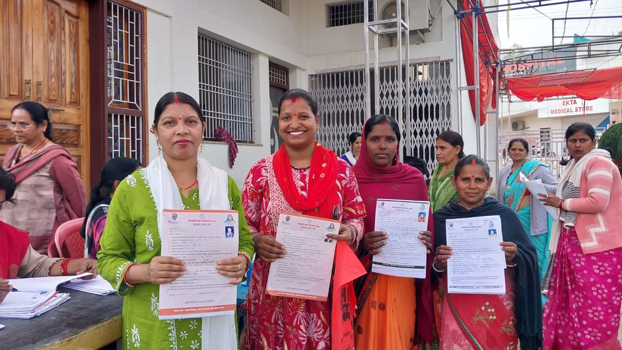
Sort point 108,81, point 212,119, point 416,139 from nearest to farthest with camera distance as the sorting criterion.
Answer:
point 108,81 → point 212,119 → point 416,139

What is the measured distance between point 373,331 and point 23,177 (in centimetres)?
253

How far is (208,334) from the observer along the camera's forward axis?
1.61 m

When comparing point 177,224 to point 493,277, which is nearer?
point 177,224

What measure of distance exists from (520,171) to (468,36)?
192 inches

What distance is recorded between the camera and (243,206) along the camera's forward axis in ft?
6.48

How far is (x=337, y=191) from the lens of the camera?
2.00m

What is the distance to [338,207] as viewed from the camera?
6.49 feet

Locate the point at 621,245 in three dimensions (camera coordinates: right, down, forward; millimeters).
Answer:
(2207, 503, 3145)

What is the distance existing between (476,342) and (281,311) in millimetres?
1054

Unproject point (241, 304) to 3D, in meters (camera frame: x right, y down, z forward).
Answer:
(-0.37, 0.68, 2.32)

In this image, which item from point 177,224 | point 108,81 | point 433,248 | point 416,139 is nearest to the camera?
point 177,224

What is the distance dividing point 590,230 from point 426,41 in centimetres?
580

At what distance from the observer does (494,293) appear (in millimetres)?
2164

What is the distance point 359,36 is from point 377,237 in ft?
22.9

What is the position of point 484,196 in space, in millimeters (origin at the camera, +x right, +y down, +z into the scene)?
(967, 118, 2461)

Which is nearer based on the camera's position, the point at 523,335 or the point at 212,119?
the point at 523,335

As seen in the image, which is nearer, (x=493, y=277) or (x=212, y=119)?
(x=493, y=277)

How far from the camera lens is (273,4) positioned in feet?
26.0

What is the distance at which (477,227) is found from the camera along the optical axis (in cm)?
217

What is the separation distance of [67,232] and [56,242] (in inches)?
3.8

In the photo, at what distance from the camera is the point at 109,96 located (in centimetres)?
452

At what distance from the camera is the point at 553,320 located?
335cm
